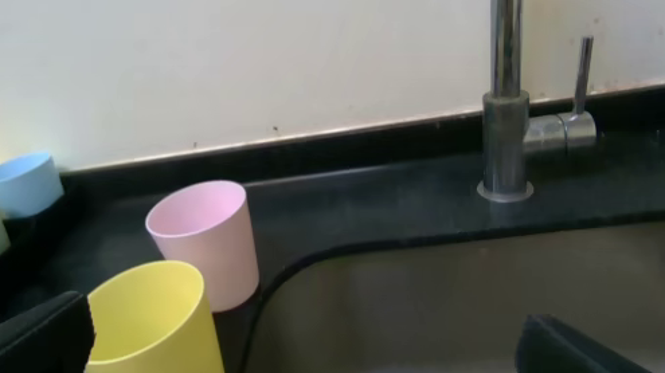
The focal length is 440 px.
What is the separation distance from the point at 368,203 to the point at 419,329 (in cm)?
12.9

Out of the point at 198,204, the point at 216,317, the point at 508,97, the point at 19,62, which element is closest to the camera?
the point at 216,317

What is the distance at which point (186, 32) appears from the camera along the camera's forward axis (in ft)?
1.517

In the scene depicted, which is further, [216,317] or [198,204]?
[198,204]

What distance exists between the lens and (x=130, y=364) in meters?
0.212

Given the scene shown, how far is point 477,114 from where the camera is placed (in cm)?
48.6

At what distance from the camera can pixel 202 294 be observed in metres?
0.239

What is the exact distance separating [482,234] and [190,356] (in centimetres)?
25.9

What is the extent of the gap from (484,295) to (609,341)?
0.130 m

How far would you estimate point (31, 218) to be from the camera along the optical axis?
0.456 meters

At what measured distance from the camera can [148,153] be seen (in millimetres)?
527

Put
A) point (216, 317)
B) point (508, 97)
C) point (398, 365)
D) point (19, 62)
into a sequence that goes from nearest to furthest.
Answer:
point (216, 317), point (508, 97), point (398, 365), point (19, 62)

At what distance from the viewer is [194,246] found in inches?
11.90

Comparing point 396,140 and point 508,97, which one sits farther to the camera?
point 396,140

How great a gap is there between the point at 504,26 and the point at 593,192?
0.172m

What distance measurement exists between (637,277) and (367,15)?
0.347 metres

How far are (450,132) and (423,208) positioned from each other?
0.114m

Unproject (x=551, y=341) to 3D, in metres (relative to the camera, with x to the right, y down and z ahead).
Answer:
(0.043, 0.031, 0.091)

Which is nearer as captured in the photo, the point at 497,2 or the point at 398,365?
the point at 497,2

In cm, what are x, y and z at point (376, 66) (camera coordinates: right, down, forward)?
(4.7, -13.0, 47.7)

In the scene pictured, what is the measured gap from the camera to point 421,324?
0.425m

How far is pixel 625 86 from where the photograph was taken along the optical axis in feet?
1.600

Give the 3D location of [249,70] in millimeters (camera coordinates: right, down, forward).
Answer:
(-93, -129, 480)
